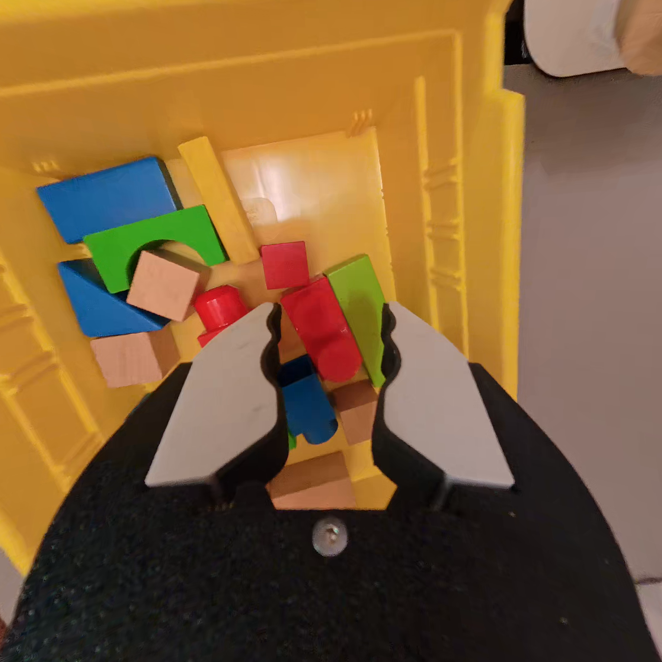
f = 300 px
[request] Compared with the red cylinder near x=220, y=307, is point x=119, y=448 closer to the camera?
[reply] Yes.
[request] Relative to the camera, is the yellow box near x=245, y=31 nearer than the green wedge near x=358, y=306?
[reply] Yes.
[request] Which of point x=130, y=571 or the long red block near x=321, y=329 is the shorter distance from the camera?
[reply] point x=130, y=571
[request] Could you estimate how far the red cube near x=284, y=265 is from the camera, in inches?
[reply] 6.7
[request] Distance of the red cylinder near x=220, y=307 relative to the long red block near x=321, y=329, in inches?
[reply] 2.3
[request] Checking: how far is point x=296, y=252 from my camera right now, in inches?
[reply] 6.7
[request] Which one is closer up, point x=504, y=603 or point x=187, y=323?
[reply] point x=504, y=603
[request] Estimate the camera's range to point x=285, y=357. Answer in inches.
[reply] 8.4
